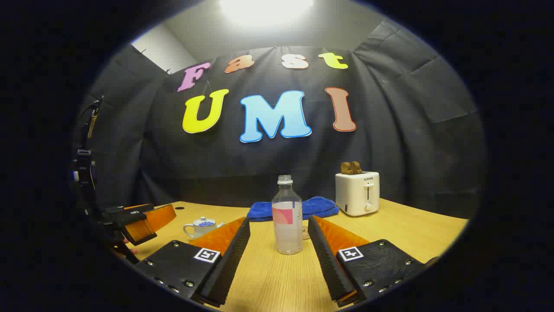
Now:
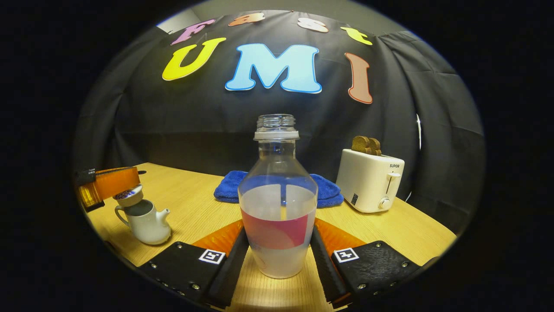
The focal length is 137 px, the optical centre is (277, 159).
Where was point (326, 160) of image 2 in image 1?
[325, 184]
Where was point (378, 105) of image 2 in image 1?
[362, 128]
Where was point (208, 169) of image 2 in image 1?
[235, 203]
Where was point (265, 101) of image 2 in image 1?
[271, 148]
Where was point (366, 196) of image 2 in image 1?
[352, 204]
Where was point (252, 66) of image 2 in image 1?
[257, 119]
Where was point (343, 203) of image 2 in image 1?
[339, 212]
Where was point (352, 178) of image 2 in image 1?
[342, 193]
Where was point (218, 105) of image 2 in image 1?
[237, 154]
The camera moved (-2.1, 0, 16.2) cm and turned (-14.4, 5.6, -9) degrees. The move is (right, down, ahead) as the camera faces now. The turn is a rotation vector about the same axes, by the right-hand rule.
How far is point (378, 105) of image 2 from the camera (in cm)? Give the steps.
Same point in image 1: (362, 128)
Lens distortion: too large to triangulate
Depth ≈ 43.2 cm
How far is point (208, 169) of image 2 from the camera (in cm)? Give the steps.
Same point in image 1: (235, 203)
Lens distortion: too large to triangulate
Depth ≈ 46.6 cm
